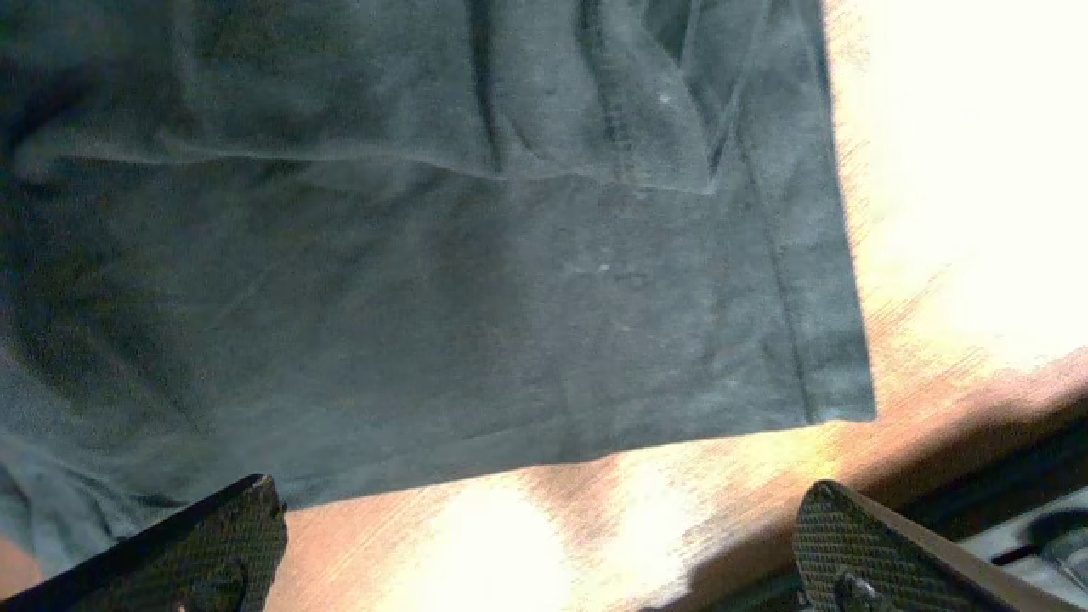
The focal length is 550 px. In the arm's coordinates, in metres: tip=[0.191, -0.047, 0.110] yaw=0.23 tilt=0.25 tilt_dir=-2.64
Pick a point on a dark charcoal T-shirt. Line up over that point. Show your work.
Dark charcoal T-shirt: pixel (425, 240)
Where the gripper would land: (622, 245)
Error right in the picture ≈ -0.076 m
Error up in the picture ≈ -0.006 m
Picture right, in the arm's axes = (cos(yaw), sin(yaw)) = (cos(0.23), sin(0.23)) = (0.974, 0.228)
Picture up, in the arm's axes = (-sin(yaw), cos(yaw)) = (-0.228, 0.974)
Move = error right · picture right + error up · picture up = -0.076 · (0.974, 0.228) + (-0.006) · (-0.228, 0.974) = (-0.073, -0.023) m
New position = tip + move = (0.191, -0.047) + (-0.073, -0.023) = (0.118, -0.070) m
Distance to move = √((-0.073)² + (-0.023)²) = 0.077 m
Lined up to begin with (within 0.02 m)? 0.077 ≥ 0.02, so no
